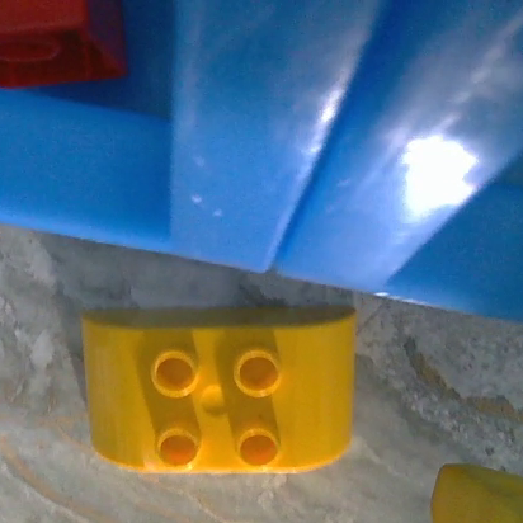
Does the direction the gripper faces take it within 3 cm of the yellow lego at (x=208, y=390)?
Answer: Yes
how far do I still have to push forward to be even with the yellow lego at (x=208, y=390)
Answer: 1.4 cm more.
